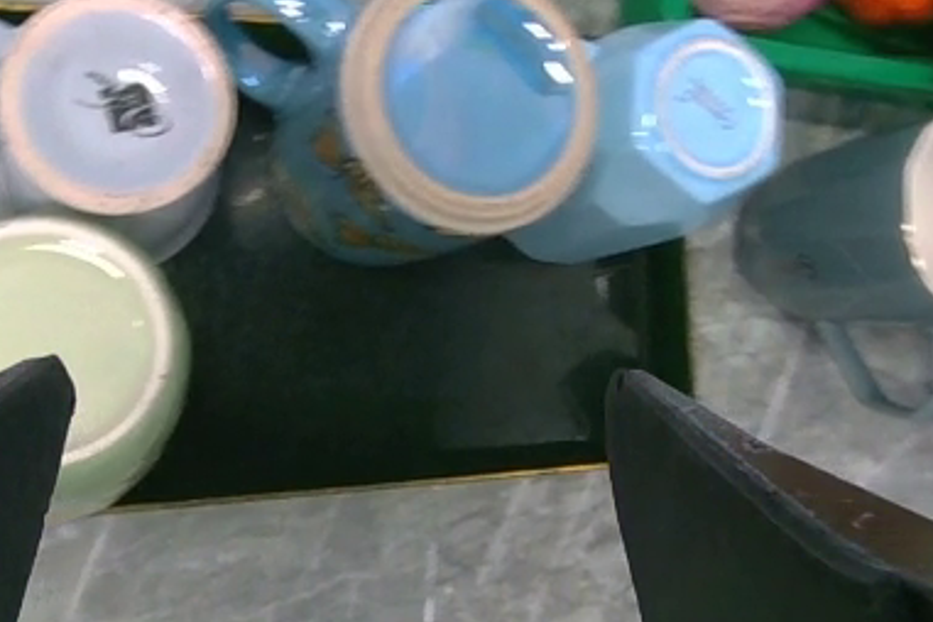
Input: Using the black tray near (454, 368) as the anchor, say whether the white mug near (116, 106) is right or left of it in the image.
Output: Left
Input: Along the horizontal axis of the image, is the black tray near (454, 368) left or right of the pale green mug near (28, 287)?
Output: Right
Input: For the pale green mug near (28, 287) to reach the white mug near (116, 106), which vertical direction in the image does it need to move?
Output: Up
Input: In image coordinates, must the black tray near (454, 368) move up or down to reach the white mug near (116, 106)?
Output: Up
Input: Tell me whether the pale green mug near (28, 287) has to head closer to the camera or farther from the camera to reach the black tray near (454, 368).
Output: Farther
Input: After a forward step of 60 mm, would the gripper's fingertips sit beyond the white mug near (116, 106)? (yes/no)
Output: No
